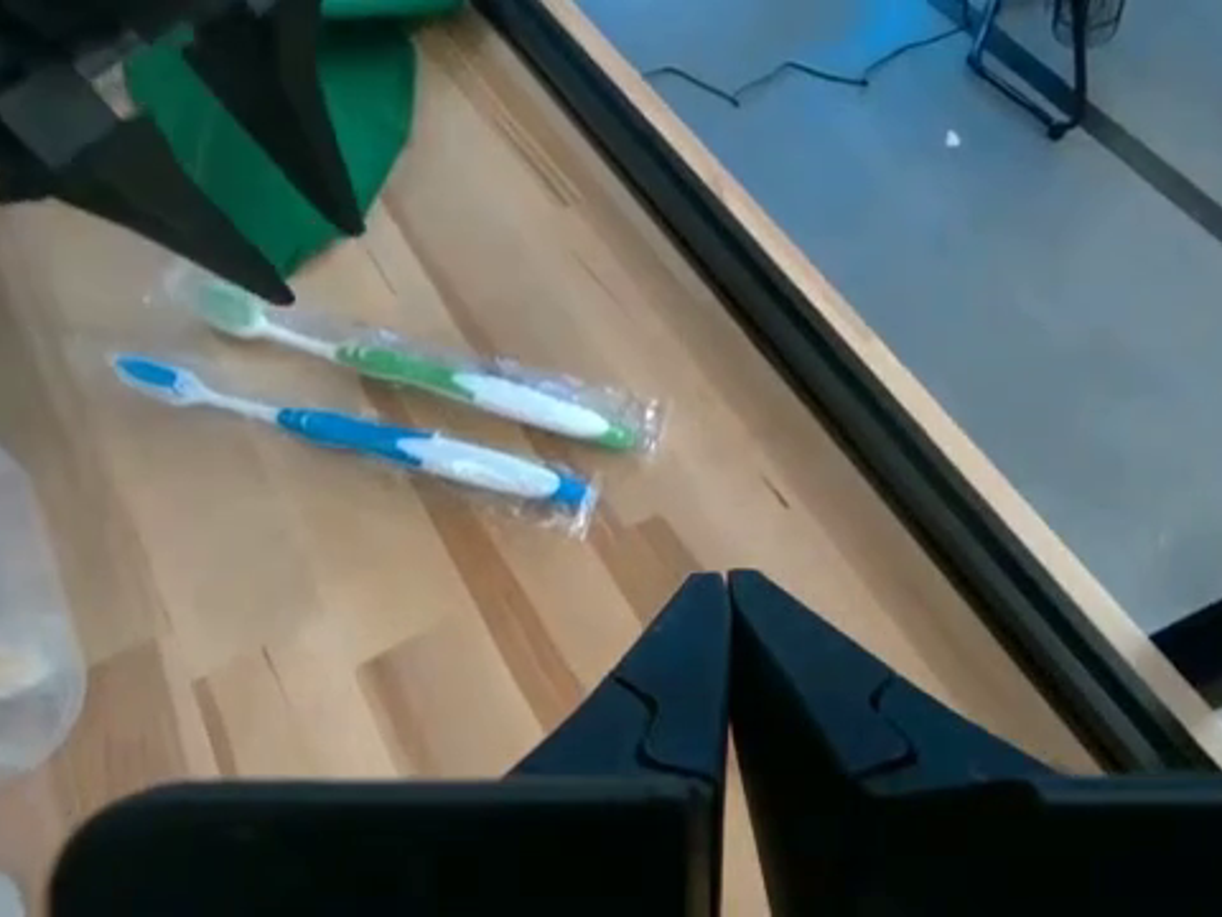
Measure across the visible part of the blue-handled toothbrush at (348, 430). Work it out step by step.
Actual span ≈ 18.6 cm
Edges: (113, 366), (594, 498)
Span in the image = sqrt((594 - 113)^2 + (498 - 366)^2) = 499 px
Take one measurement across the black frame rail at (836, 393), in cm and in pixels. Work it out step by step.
Actual span ≈ 2.5 cm
Edges: (814, 413), (866, 368)
Span in the image = sqrt((866 - 814)^2 + (413 - 368)^2) = 69 px
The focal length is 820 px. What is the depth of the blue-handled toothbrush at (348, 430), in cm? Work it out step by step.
Depth = focal length * actual span / span in the image = 820 * 18.6 / 499 = 30.6 cm
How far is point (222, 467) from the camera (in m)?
0.30
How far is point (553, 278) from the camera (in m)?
0.34
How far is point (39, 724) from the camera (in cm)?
25.3
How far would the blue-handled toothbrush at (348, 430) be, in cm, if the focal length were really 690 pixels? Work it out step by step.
Depth = focal length * actual span / span in the image = 690 * 18.6 / 499 = 25.7 cm
